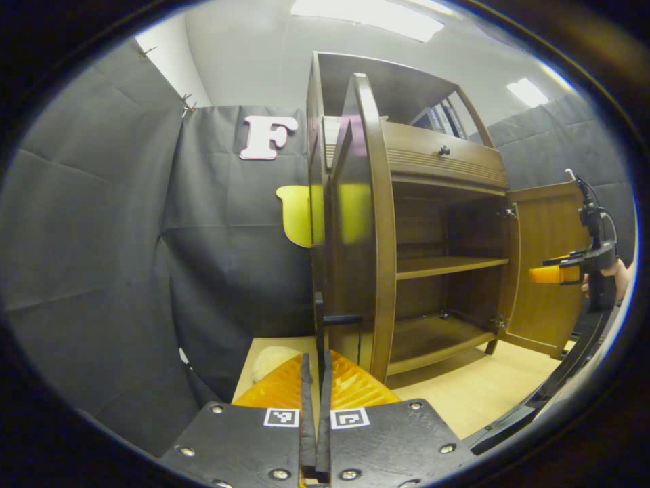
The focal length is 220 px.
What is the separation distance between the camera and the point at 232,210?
70.4cm

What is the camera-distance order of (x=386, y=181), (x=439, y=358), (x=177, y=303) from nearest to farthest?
(x=386, y=181) → (x=439, y=358) → (x=177, y=303)

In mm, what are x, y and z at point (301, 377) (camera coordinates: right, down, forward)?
(-11, 79, 93)

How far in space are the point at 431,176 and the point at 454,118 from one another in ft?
1.595

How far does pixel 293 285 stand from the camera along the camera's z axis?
72.2 cm

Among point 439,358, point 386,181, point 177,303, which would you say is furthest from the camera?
point 177,303

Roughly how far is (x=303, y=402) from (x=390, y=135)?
16.73 inches

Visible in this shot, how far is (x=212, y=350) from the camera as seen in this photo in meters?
0.649

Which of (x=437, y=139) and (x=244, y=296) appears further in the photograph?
(x=244, y=296)

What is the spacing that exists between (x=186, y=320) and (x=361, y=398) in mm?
804

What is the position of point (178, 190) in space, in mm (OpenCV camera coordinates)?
(-549, -236, 659)

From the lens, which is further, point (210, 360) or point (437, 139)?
point (210, 360)

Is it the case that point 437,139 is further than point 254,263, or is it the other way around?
point 254,263

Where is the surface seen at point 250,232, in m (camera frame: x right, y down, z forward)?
(-0.256, -0.045, 0.710)

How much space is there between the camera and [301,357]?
116 millimetres

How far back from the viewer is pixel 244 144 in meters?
0.737

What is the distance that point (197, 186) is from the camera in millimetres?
679

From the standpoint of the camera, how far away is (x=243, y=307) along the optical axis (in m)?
0.690

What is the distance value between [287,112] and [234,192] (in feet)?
1.604

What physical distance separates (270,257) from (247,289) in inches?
5.84

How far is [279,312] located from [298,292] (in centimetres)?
10.7

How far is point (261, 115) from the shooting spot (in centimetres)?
76.5

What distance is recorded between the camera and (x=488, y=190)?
0.370 meters
